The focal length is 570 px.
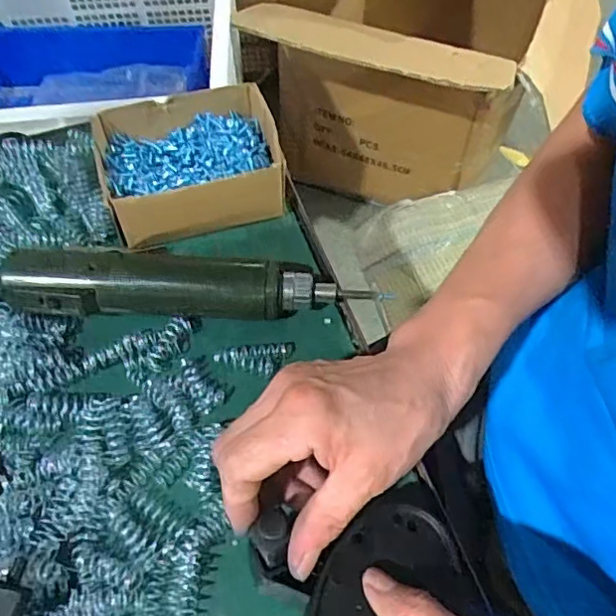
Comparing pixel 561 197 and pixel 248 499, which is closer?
pixel 248 499

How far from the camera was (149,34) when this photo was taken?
121.4 cm

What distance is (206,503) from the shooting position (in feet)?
1.04

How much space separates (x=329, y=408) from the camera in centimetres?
24.7

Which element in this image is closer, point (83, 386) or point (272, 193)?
point (83, 386)

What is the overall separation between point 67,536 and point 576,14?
1260mm

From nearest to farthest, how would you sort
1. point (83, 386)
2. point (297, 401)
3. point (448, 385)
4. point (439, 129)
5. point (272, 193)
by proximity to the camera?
point (297, 401)
point (448, 385)
point (83, 386)
point (272, 193)
point (439, 129)

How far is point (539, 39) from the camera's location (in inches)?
41.07

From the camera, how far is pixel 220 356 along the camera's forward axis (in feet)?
1.21

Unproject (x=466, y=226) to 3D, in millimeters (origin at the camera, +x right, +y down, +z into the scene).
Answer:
(171, -89, 613)

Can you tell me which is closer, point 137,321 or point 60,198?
point 137,321

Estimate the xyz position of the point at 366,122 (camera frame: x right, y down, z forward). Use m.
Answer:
(0.115, -0.368, 1.126)

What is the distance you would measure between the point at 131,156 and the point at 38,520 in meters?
0.26

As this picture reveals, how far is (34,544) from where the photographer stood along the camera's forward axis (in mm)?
300

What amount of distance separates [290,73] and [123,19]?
18.04 inches

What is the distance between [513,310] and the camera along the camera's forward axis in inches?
11.86

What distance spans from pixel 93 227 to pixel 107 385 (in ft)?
0.41

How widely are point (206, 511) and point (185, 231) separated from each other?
199mm

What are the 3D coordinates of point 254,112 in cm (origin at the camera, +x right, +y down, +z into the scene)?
(-4.2, -15.4, 44.7)

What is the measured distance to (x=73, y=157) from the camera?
0.46 metres

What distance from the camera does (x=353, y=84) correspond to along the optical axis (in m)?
1.06

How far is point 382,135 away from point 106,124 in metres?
0.80

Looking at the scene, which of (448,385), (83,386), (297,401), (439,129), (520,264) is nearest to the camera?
(297,401)
